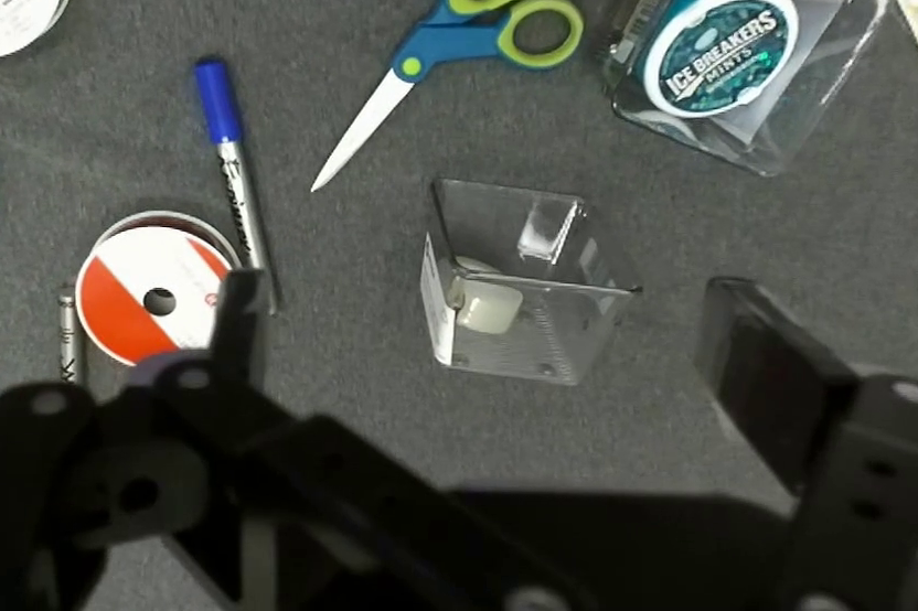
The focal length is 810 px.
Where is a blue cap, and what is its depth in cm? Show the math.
Position in the image: (212, 74)
Endpoints: (207, 58), (227, 141)
Size in pixels = sqrt((227 - 207)**2 + (141 - 58)**2) = 85 px
Real size ~ 4.7 cm
Distance from the camera = focal length * real size / size in pixels = 810 * 4.7 / 85 = 44.8 cm
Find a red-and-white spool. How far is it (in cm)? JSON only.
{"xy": [162, 256], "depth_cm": 47.7}
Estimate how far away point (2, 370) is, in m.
0.53
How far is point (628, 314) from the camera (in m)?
0.53
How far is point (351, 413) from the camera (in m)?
0.56
